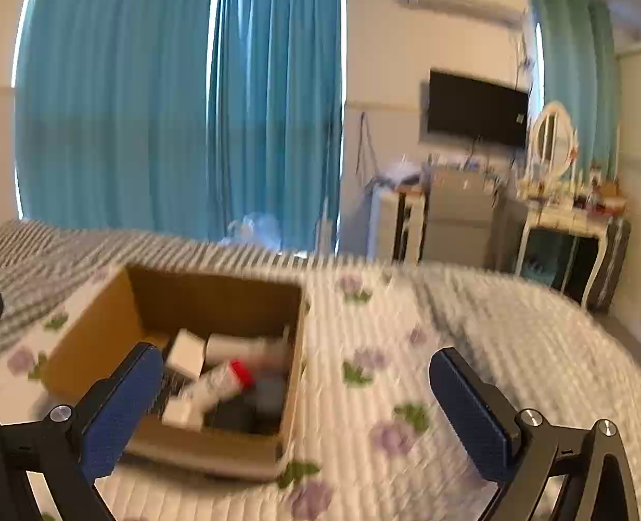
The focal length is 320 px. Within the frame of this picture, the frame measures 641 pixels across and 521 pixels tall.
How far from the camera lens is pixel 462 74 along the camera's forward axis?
1.72 meters

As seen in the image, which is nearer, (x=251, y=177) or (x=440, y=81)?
(x=440, y=81)

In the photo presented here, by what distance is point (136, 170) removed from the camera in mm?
1345

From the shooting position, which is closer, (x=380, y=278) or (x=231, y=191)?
(x=380, y=278)

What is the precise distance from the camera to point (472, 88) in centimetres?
170.4

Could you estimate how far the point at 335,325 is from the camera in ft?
1.43

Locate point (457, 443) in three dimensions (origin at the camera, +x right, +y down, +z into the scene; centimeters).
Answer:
(11.8, 15.4, 22.2)

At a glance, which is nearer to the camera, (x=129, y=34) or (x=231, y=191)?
(x=129, y=34)

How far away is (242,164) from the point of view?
2.20 meters

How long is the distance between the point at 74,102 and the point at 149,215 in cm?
74.3

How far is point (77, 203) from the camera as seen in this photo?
3.369 feet

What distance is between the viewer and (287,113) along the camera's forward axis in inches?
80.47

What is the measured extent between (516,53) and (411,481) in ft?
8.24

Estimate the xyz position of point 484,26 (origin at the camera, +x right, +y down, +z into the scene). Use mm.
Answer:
(1180, -1598, 1571)

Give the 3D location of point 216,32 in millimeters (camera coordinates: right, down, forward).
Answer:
(-725, -1664, 1813)

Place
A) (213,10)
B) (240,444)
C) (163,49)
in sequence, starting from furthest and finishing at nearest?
(213,10) → (163,49) → (240,444)

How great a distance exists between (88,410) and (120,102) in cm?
155.7

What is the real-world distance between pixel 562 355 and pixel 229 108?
91.94 inches

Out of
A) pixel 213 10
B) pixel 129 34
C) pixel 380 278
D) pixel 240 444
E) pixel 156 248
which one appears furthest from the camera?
pixel 213 10

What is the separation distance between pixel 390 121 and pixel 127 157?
5.207 ft

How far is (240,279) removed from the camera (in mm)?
341

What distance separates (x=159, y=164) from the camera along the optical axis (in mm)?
1530

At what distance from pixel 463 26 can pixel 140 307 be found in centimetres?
240.0
